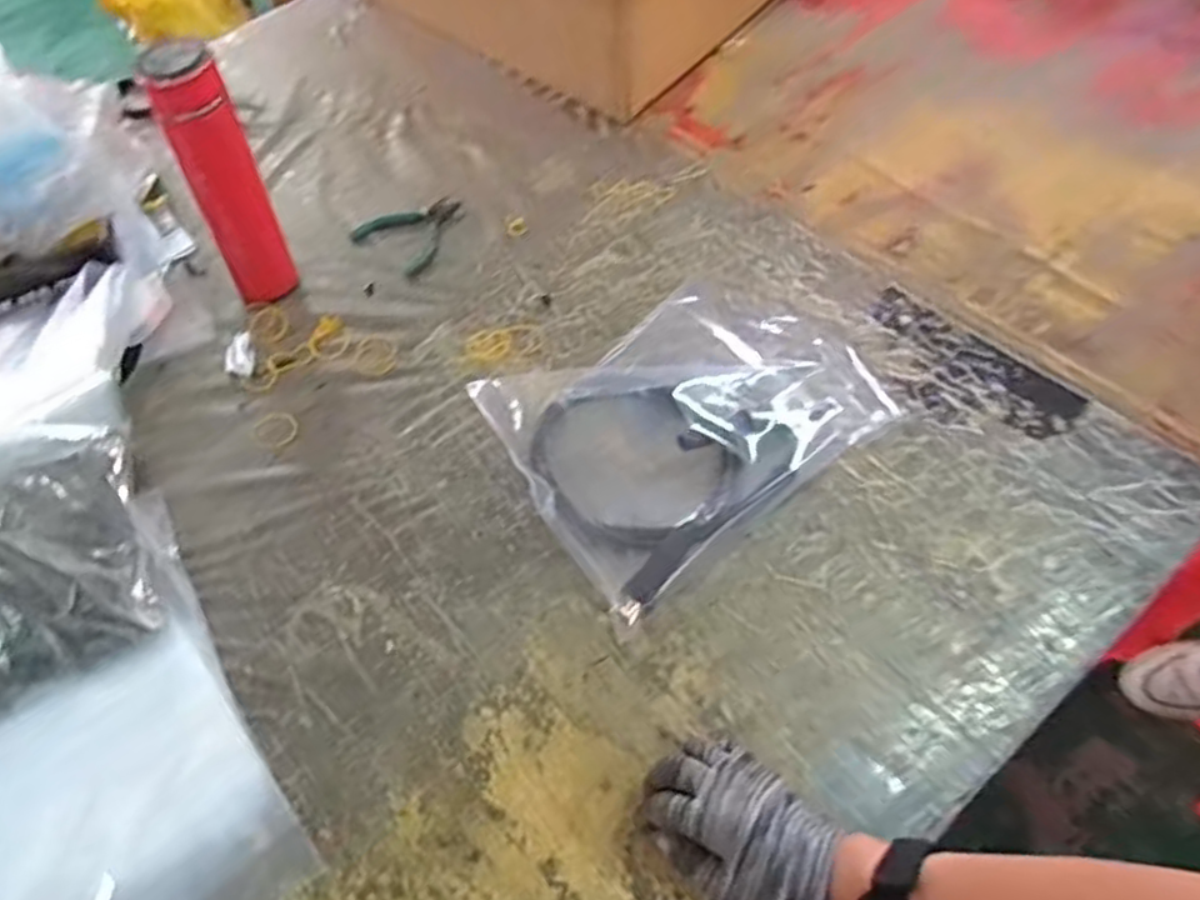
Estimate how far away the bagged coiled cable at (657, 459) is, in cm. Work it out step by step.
Opposite edges: (568, 556), (842, 340)
Actual size across the view ~ 29.4 cm
Apparent size = sqrt((842 - 568)**2 + (556 - 340)**2) = 349 px
Focal length ~ 800 px
Depth = focal length * actual size / apparent size = 800 * 29.4 / 349 = 67.4 cm
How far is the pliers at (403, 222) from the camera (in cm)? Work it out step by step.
Opposite edges: (455, 200), (407, 278)
Actual size across the view ~ 10.0 cm
Apparent size = sqrt((455 - 407)**2 + (278 - 200)**2) = 92 px
Depth = focal length * actual size / apparent size = 800 * 10.0 / 92 = 87.0 cm
